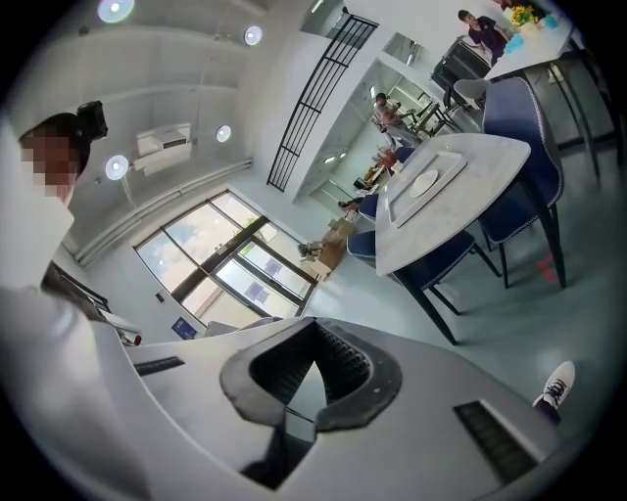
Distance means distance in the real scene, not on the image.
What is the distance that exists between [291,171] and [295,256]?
297.9 cm

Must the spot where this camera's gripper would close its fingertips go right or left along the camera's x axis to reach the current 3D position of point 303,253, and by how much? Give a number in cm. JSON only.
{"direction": "left", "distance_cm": 35.0}

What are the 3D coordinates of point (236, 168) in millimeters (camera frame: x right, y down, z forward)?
(-2943, -2850, 4738)

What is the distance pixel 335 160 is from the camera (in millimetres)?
6012

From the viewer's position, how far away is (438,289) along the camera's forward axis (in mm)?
903

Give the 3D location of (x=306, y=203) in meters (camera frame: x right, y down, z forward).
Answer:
(-0.406, -1.741, 5.895)

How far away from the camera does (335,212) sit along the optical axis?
645.7 cm

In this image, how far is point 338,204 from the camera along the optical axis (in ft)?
22.545

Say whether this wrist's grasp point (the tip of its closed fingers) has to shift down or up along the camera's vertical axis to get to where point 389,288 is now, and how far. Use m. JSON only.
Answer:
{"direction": "down", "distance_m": 0.449}

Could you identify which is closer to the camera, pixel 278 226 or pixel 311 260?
pixel 311 260

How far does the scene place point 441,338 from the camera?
668 millimetres

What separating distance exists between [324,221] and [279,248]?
85.87 inches

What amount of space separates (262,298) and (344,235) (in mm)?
2787

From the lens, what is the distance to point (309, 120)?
3.561 metres

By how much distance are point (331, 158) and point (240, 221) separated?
163.09 inches

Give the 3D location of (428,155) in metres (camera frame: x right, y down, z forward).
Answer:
(0.671, -0.541, 0.674)

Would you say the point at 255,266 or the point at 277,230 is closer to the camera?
the point at 255,266

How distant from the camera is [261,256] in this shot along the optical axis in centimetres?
411.1

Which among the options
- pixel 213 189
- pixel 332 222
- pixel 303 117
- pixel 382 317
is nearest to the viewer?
pixel 382 317

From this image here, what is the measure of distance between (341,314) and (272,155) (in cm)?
530.6

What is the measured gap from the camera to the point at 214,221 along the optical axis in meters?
4.021

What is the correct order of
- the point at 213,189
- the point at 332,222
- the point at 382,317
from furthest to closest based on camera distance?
the point at 332,222, the point at 213,189, the point at 382,317

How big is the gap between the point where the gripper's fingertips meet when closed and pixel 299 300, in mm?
4032

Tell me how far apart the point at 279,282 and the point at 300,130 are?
454.2 cm

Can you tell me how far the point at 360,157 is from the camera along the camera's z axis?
228.65 inches

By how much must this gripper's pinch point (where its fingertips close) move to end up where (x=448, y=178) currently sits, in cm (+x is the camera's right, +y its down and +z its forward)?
(46.1, -28.4, 27.6)
